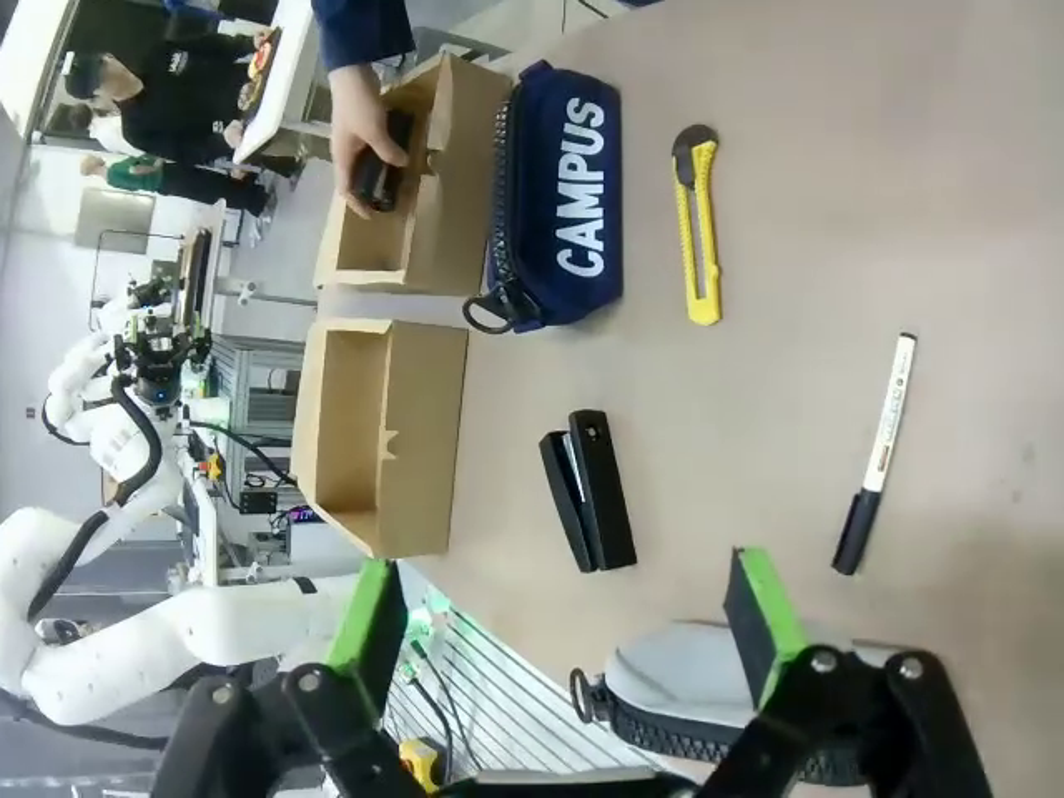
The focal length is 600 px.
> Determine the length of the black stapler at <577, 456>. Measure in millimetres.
114 mm.
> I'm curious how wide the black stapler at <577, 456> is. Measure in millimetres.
53 mm.
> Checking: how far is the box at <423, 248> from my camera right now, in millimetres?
542 mm.
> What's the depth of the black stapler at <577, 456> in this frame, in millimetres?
439 mm.
